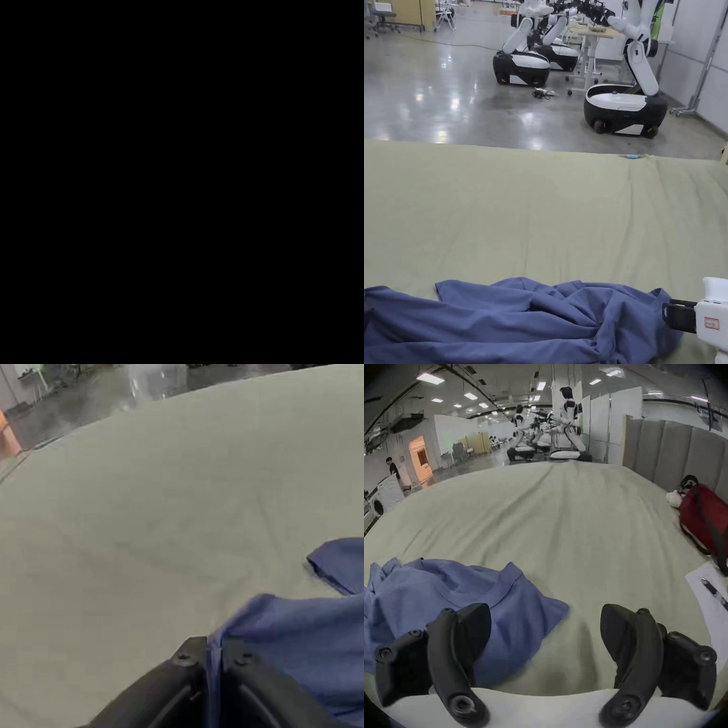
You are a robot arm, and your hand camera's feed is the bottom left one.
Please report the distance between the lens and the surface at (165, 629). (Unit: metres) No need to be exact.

About 0.27 m from the camera.

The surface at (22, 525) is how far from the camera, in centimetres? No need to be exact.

The camera is 52 cm from the surface at (22, 525).

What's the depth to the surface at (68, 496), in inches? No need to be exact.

21 in.

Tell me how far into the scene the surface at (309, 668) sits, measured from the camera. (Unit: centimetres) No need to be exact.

About 15 cm.

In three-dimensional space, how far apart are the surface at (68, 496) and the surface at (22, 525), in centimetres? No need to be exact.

I'd say 11 cm.

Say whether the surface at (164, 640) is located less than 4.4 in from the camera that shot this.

no

